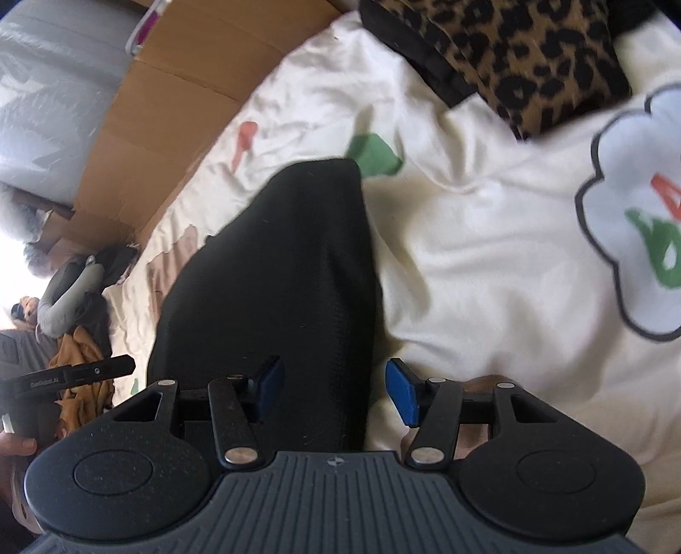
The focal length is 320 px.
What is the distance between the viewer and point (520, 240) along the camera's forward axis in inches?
5.16

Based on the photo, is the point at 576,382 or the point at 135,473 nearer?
the point at 135,473

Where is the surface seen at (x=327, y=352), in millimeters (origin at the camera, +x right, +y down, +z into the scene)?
(-6, 33, 163)

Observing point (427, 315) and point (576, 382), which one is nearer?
point (576, 382)

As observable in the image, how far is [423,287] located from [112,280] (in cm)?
79.4

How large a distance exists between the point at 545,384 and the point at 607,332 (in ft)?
0.12

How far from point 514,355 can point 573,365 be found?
0.03m

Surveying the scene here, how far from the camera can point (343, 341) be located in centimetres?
16.3

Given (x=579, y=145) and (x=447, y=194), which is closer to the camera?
(x=579, y=145)

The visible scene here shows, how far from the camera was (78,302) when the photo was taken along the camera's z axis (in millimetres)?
593

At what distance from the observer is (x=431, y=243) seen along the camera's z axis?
16.9 centimetres

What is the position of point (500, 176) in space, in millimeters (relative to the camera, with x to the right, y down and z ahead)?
(89, -62, 150)

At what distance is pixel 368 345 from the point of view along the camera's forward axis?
0.17m

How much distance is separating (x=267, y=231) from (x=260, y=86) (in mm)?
328

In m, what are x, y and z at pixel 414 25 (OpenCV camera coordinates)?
(0.052, -0.181, 0.157)

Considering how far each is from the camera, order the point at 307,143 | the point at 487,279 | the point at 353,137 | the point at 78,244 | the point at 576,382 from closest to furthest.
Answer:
1. the point at 576,382
2. the point at 487,279
3. the point at 353,137
4. the point at 307,143
5. the point at 78,244

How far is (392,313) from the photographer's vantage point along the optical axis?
17.3 cm

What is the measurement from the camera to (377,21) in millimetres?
218

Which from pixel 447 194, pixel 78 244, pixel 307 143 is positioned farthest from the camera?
pixel 78 244

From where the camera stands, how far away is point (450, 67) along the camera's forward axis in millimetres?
168

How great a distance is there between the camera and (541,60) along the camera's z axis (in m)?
0.12

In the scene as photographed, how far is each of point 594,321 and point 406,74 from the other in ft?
0.67

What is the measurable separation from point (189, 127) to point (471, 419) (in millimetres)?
597
